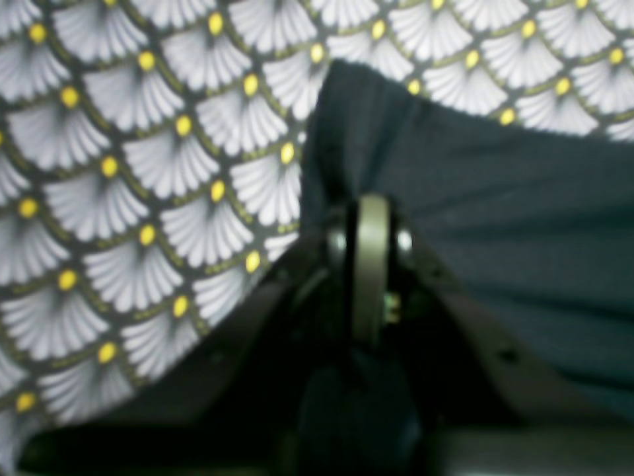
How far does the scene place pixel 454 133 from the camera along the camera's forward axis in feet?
0.416

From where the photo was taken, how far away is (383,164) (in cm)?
12.4

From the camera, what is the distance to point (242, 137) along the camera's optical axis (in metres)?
0.132

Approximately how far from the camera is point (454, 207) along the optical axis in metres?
0.122

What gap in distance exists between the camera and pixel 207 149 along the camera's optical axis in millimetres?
132

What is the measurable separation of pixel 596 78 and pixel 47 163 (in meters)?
0.207

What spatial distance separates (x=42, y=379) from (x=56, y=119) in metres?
0.087

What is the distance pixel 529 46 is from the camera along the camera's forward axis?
13.4 cm

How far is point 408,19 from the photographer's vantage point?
0.136 metres

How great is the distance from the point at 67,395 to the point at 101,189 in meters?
0.068

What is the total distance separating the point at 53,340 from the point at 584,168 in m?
0.196

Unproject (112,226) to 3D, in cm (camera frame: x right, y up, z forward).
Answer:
(-6.8, 0.4, 13.0)

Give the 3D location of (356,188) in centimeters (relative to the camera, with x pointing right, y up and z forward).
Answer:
(1.3, 1.6, 11.8)

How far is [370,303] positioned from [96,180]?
0.103m

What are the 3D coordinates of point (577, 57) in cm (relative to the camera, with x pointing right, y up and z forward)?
(10.4, 7.3, 13.2)

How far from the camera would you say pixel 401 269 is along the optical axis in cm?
9.3

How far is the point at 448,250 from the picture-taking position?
0.396 ft

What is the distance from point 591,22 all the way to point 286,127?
0.432ft
